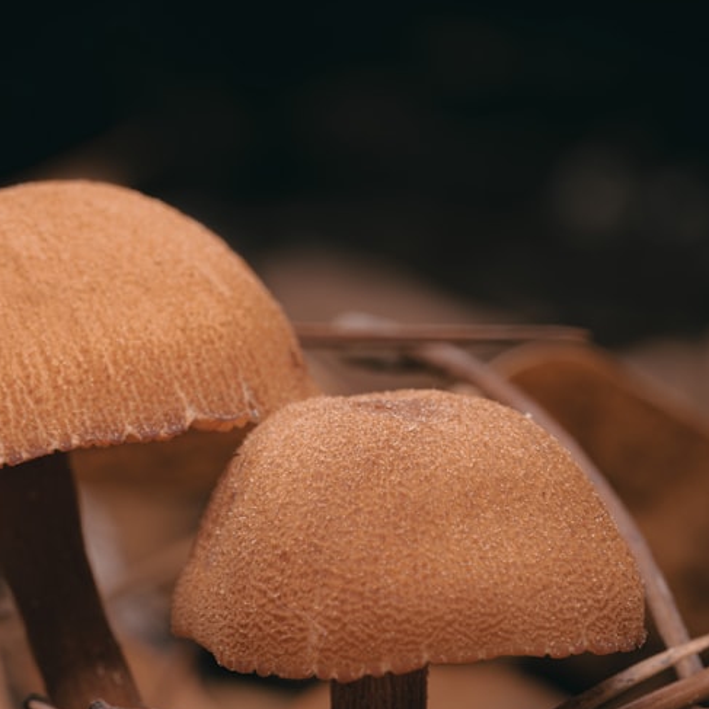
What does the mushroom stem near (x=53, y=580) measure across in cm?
0.4

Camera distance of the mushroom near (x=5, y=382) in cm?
7.9

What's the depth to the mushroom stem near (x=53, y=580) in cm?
9.3

